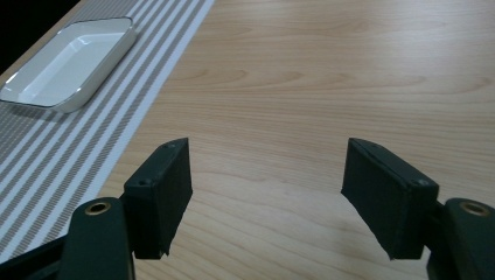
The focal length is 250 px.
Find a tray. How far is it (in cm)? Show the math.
Position in the image: (55, 82)
Edges: (31, 105), (125, 18)
Span in the image = √((125 − 31)² + (105 − 18)²) = 128 px
Actual span ≈ 15.9 cm
Distance from the camera = focal length × actual span ÷ span in the image = 250 × 15.9 ÷ 128 = 31.1 cm
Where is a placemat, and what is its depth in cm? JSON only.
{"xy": [62, 148], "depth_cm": 24.4}
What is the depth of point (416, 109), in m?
0.159
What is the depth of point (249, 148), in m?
0.180
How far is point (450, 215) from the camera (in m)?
0.061
